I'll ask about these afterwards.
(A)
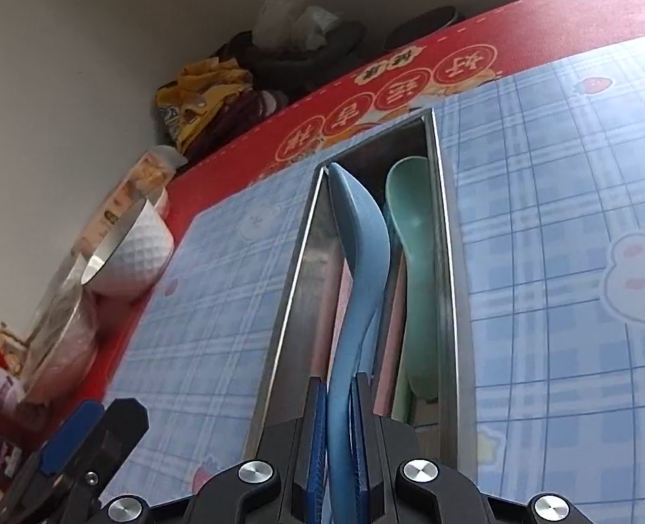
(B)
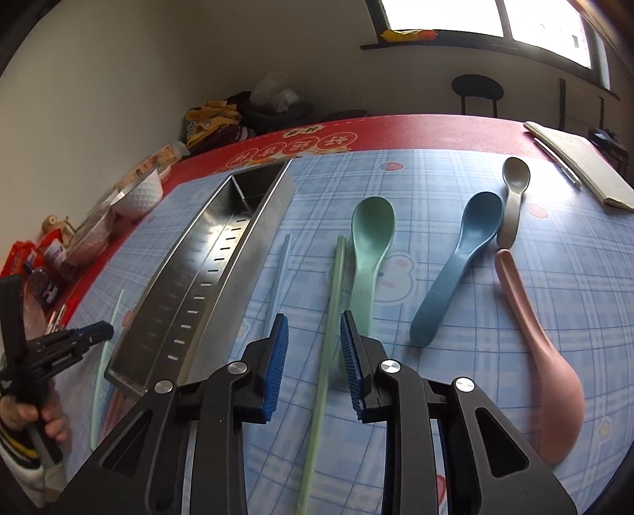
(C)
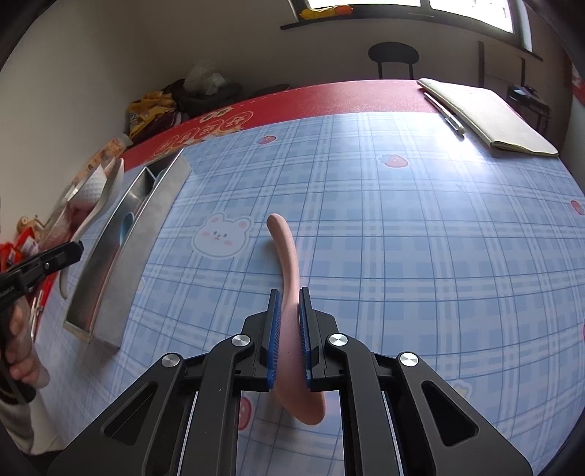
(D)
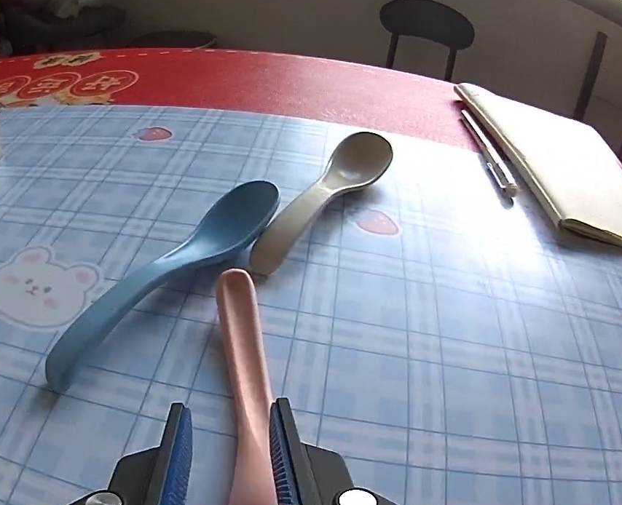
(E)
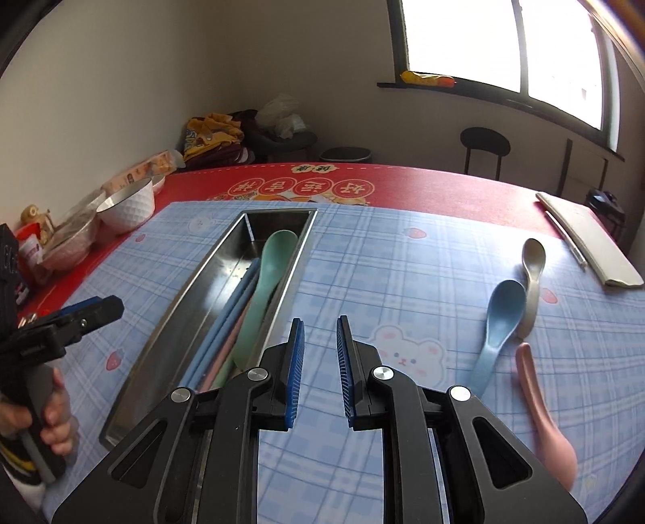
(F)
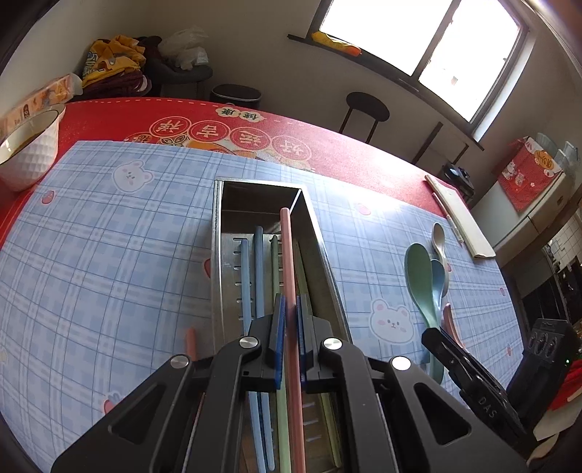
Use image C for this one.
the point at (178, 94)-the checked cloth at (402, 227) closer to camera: The checked cloth at (402, 227)
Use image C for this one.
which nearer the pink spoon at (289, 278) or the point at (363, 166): The pink spoon at (289, 278)
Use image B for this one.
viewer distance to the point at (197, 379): 122 mm
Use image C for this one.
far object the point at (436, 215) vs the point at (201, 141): The point at (201, 141)
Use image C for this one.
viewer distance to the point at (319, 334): 84 mm
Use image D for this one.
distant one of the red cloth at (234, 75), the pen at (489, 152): The red cloth
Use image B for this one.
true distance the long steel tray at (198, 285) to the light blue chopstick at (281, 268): 93 mm
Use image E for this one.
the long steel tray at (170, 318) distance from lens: 170 mm
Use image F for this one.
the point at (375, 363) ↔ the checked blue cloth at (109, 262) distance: 219 mm
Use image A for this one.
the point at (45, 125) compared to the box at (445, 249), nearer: The box at (445, 249)
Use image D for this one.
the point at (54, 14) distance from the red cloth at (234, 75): 827 mm
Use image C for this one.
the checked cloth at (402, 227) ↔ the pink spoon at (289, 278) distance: 94 mm
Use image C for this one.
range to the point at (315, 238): 173 mm
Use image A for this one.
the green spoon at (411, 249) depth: 213 mm
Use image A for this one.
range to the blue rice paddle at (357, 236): 114 mm
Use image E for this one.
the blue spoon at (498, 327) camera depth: 160 mm
